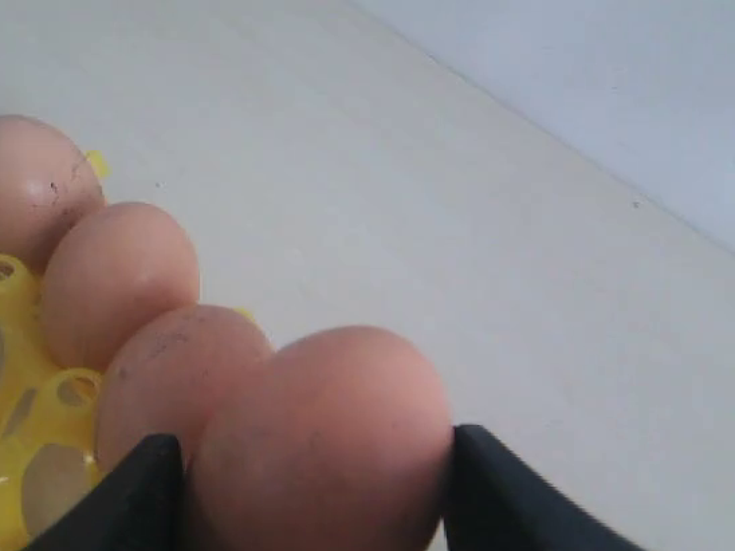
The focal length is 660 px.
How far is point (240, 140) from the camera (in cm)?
33.2
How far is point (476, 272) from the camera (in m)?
0.300
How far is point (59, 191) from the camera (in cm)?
19.3
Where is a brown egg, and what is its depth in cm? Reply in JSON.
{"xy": [315, 476], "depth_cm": 9.1}
